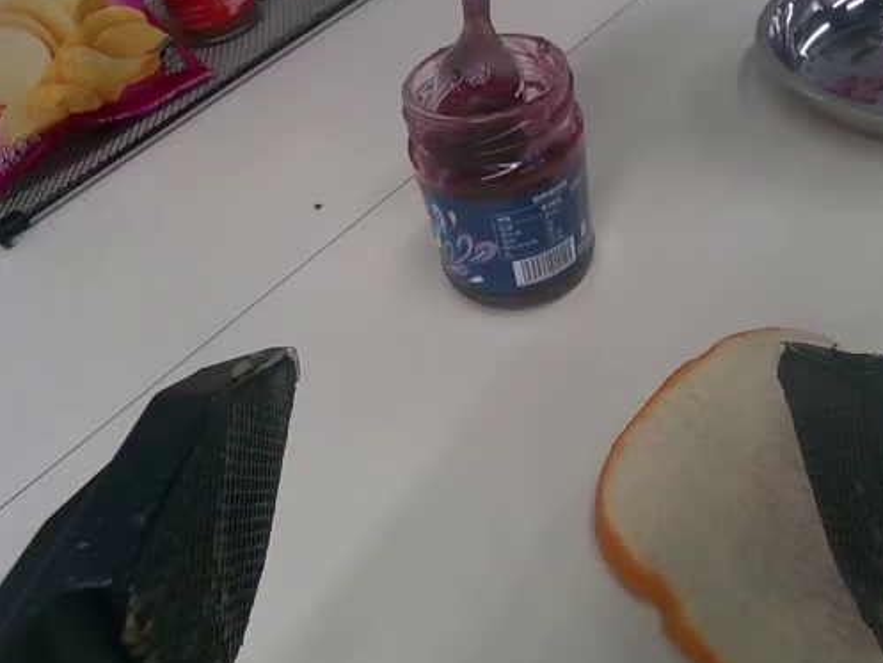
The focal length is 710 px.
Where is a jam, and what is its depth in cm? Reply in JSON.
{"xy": [503, 175], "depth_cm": 21.6}
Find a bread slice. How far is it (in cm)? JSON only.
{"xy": [707, 525], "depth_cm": 18.0}
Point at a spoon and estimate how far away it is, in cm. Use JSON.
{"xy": [478, 80], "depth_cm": 21.2}
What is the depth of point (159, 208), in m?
0.351
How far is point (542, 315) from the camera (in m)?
0.257
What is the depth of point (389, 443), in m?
0.232
